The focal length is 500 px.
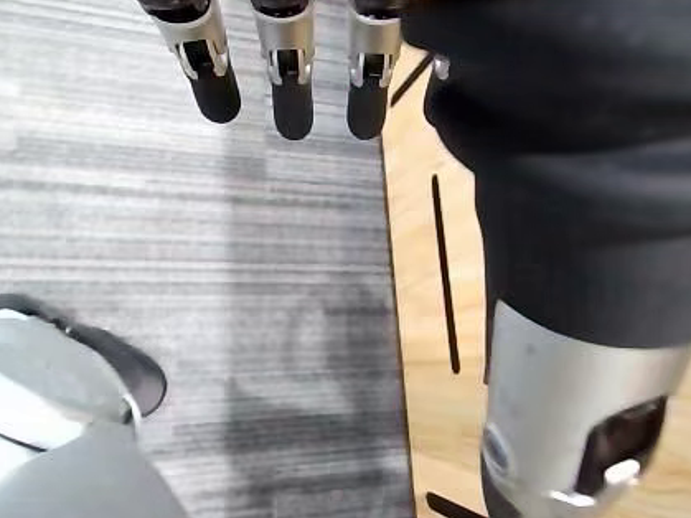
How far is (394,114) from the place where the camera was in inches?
23.23

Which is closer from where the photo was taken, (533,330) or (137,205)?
(533,330)

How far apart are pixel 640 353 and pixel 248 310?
54.1 centimetres

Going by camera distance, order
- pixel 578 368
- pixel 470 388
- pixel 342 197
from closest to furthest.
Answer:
pixel 578 368
pixel 470 388
pixel 342 197

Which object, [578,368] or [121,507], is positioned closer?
[578,368]

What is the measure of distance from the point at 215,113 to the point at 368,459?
1.693 ft

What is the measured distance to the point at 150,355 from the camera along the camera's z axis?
0.546 meters

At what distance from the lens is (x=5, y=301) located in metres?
0.512

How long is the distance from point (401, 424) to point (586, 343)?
576 millimetres

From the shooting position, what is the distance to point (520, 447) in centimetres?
8.9

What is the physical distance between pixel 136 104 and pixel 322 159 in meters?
0.234

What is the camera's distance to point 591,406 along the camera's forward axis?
7.7cm

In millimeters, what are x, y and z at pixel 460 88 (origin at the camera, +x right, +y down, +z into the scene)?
(16, -23, 67)

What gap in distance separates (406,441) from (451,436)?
125 mm

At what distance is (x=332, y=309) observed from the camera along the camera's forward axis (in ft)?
2.026

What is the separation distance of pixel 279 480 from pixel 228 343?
0.531 ft

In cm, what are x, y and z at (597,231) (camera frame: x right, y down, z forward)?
(3.1, -0.3, 6.2)

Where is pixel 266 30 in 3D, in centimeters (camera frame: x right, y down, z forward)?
(-2.4, -6.8, 14.8)

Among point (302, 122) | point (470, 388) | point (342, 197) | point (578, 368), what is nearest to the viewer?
point (578, 368)

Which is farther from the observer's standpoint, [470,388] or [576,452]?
[470,388]

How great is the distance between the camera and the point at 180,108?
24.05 inches

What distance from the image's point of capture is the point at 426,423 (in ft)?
1.769

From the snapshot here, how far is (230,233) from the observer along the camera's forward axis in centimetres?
59.8
